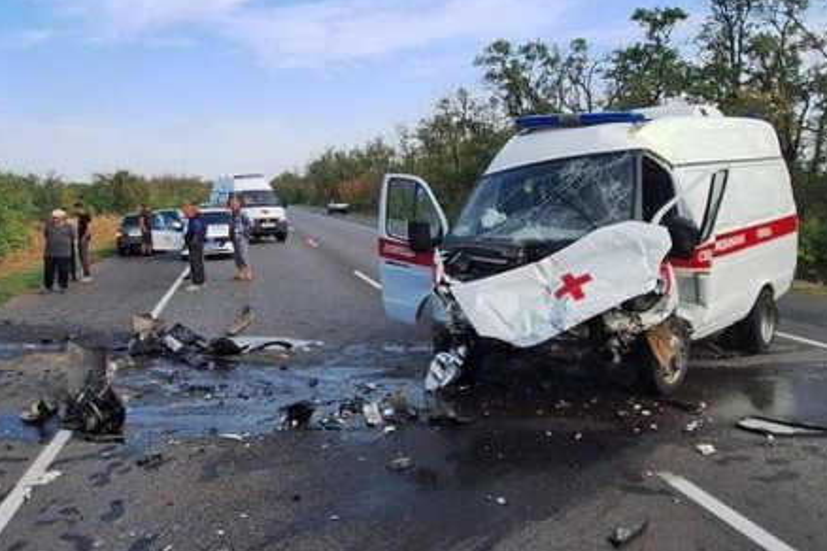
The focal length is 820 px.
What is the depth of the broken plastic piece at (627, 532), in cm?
434.4
